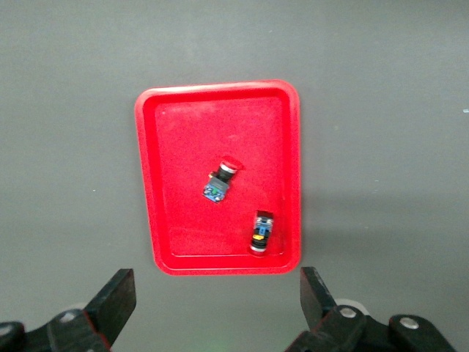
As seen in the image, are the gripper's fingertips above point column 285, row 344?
yes
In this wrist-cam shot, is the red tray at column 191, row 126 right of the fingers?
no
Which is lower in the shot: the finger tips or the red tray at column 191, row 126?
the finger tips
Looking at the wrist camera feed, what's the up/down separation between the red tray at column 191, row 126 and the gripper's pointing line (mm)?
124mm up
